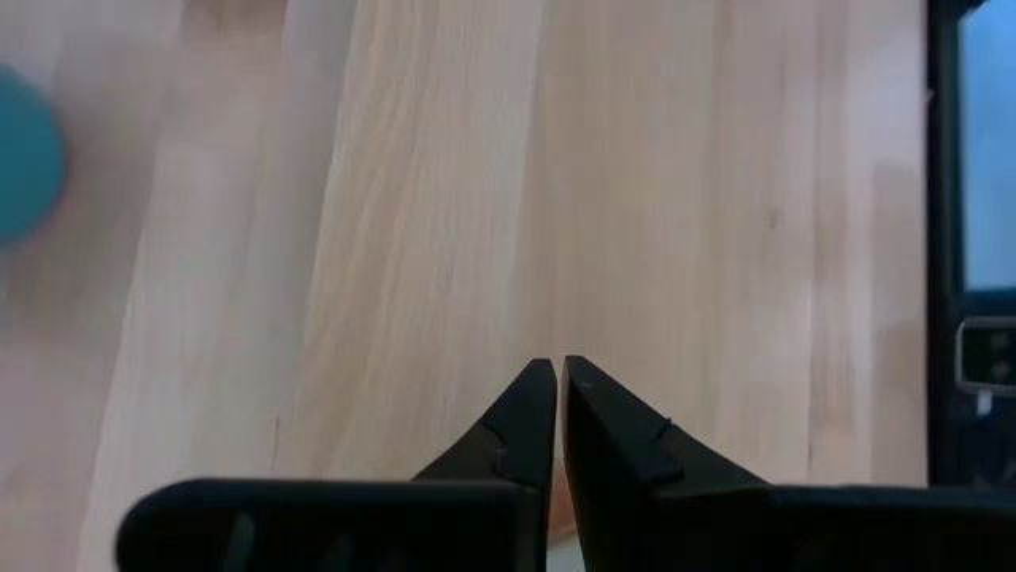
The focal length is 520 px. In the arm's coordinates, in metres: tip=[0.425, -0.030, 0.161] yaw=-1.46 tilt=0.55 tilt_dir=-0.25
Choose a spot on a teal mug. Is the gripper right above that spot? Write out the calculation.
Teal mug: pixel (29, 132)
Spot straight below the gripper: (476, 379)
Offset right in the image ≈ -0.191 m
Offset up in the image ≈ 0.103 m
Image right, in the arm's axes = (cos(yaw), sin(yaw)) = (cos(-1.46), sin(-1.46)) = (0.111, -0.994)
Image up, in the arm's axes = (-sin(yaw), cos(yaw)) = (0.994, 0.111)
Move = offset right × image right + offset up × image up = -0.191 × (0.111, -0.994) + 0.103 × (0.994, 0.111) = (0.081, 0.201) m
Goal = tip + move = (0.425, -0.030) + (0.081, 0.201) = (0.506, 0.171) m
Length of the move = √(0.081² + 0.201²) = 0.217 m
Lined up (within 0.02 m)? 0.217 ≥ 0.02, so no
